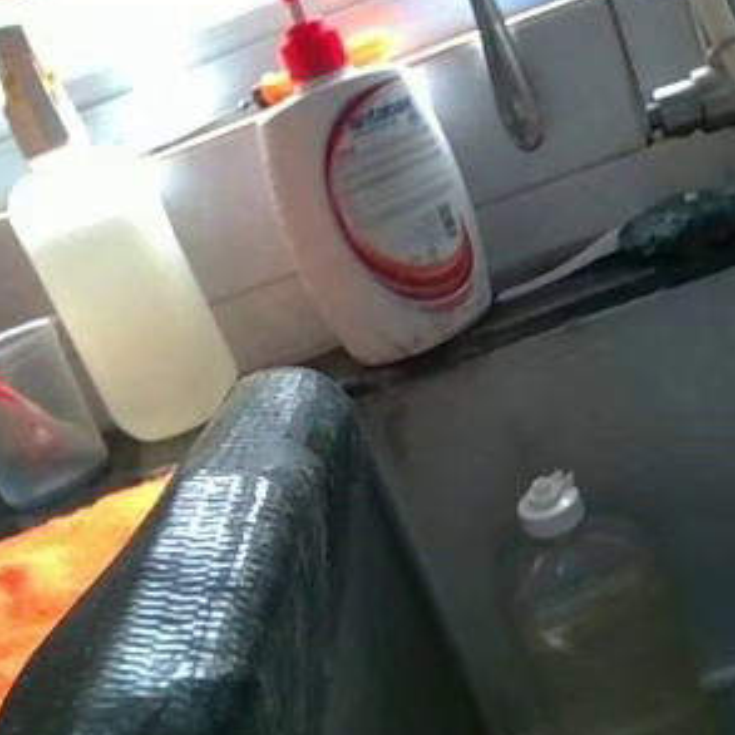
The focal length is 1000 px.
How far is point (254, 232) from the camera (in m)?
0.524
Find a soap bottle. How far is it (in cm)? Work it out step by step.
Location: (89, 222)
Endpoints: (32, 260), (159, 196)
Size in pixels = √((159 - 32)² + (260 - 196)²) = 142 px
Physical size ≈ 6.7 cm
Distance = focal length × physical size / size in pixels = 1000 × 6.7 / 142 = 47.2 cm
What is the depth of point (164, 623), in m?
0.061
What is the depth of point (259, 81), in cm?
57.1
